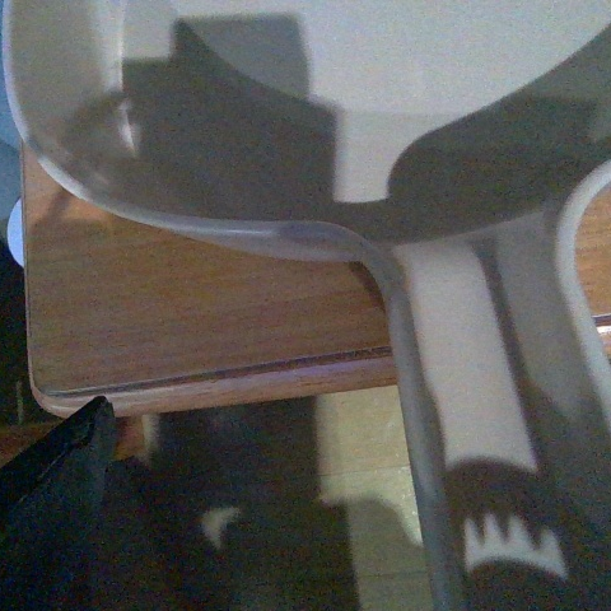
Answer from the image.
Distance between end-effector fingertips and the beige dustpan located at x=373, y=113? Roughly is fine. About 4 in.
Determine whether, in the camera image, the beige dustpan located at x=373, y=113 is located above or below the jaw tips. Above.
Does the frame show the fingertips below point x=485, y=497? No.
